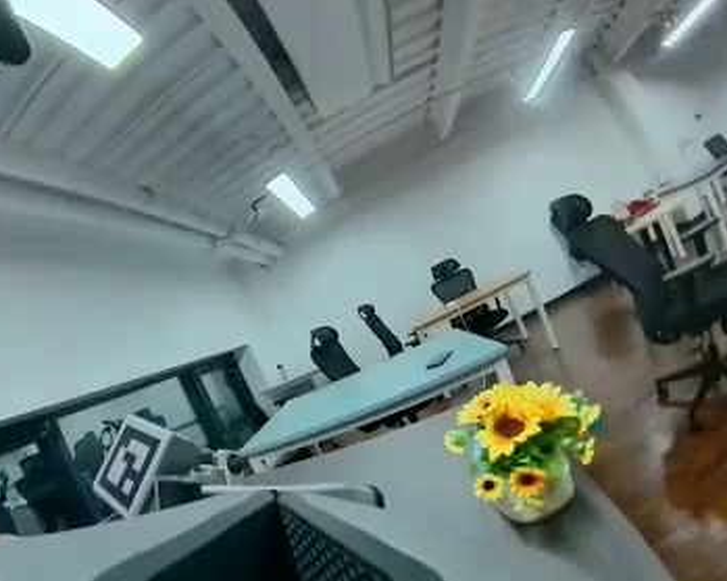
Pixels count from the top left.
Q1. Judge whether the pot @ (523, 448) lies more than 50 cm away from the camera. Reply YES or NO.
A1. NO

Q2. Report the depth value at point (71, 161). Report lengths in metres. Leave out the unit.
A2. 1.177

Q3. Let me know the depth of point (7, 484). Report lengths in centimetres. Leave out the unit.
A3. 78.6

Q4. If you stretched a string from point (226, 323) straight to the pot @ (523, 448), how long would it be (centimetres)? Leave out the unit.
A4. 365.2

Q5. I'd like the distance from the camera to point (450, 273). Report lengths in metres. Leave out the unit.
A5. 3.811

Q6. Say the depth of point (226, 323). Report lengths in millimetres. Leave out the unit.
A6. 3498

